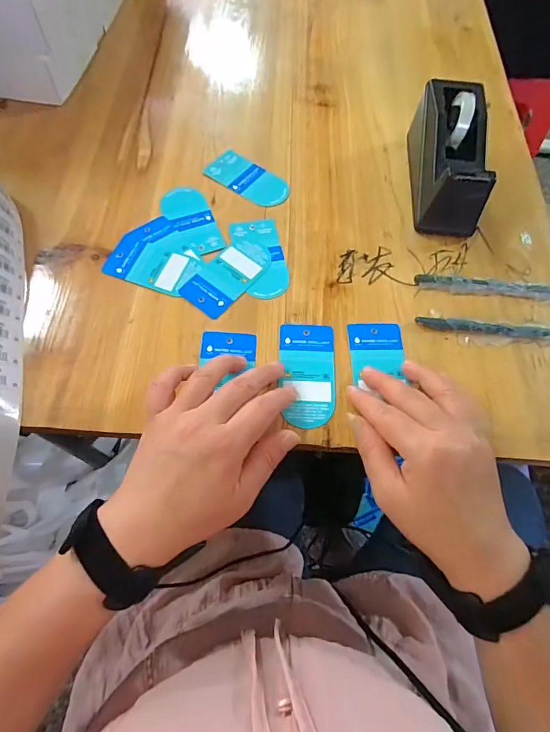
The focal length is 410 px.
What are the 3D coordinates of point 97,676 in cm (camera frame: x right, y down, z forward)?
(-16.9, 29.6, 39.0)

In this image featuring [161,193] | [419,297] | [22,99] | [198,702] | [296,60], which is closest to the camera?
[198,702]

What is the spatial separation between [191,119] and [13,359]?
34.1 cm

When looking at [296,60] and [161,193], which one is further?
[296,60]

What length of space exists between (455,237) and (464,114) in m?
0.111

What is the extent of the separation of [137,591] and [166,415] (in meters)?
0.116

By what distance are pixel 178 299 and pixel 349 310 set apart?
6.14 inches

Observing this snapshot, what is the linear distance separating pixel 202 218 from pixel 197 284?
84 mm

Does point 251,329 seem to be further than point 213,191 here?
No

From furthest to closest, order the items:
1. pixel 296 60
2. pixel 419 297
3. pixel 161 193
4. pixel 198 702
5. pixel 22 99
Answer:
pixel 296 60 → pixel 22 99 → pixel 161 193 → pixel 419 297 → pixel 198 702

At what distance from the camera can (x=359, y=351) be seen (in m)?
0.357

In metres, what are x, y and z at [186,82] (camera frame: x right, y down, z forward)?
(-0.111, -0.354, 0.512)

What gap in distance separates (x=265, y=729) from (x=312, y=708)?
3.0 centimetres

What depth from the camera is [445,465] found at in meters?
0.264

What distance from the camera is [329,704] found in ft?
0.800

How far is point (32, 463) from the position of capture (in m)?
0.930

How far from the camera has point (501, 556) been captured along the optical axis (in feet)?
0.865

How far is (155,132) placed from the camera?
1.544ft

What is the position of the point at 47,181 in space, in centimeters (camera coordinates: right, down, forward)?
(-24.0, -19.5, 43.4)

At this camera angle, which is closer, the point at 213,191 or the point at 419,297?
the point at 419,297

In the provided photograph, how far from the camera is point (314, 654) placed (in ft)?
0.931

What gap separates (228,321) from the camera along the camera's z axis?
14.40 inches

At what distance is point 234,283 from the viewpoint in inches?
15.05
